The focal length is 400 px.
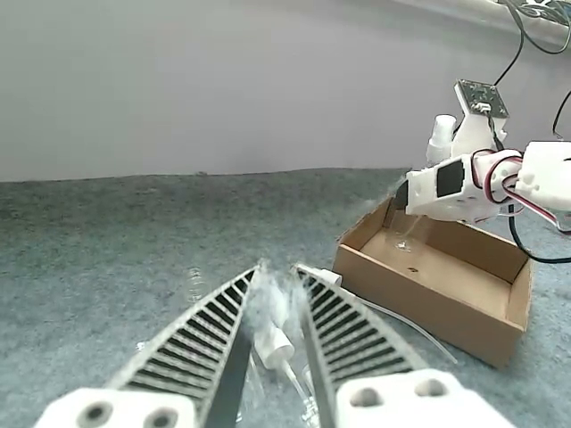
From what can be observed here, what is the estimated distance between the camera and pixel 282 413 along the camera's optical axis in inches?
9.62

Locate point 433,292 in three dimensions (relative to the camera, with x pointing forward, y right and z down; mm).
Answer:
(315, 116, 63)

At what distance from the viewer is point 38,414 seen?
0.215 m

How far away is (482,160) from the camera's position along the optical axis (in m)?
0.277

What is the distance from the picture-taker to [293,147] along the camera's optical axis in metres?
0.555

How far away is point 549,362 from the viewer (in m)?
0.328

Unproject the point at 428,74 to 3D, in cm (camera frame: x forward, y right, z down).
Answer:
(60.0, 21.3, -20.6)

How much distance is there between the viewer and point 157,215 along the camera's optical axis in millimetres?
407

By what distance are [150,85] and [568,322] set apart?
47.9cm

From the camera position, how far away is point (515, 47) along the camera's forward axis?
65.6 cm

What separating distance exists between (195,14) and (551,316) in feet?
1.510

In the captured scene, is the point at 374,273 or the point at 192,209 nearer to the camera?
the point at 374,273

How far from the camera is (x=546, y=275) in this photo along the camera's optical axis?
1.489ft

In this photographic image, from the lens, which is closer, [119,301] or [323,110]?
[119,301]

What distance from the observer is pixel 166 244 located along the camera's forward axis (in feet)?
1.208

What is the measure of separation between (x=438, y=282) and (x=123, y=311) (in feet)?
0.945

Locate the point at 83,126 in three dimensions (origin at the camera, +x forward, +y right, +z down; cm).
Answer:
(41.8, -20.9, -9.0)

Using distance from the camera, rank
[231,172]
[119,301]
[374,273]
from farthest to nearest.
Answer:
[231,172] → [374,273] → [119,301]

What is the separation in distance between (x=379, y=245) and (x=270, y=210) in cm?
12.7

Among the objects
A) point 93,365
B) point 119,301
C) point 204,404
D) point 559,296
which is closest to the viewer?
point 204,404

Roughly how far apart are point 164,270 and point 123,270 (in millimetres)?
32

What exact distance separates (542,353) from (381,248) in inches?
6.59

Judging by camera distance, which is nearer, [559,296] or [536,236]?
[559,296]
